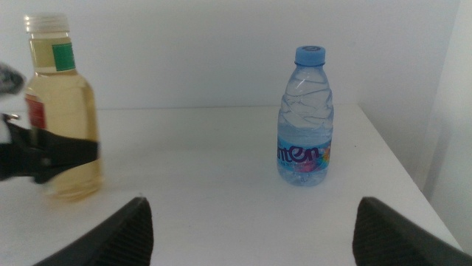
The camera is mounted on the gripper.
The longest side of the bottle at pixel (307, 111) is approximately 16.6 centimetres.
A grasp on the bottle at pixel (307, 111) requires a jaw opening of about 6.0 centimetres.
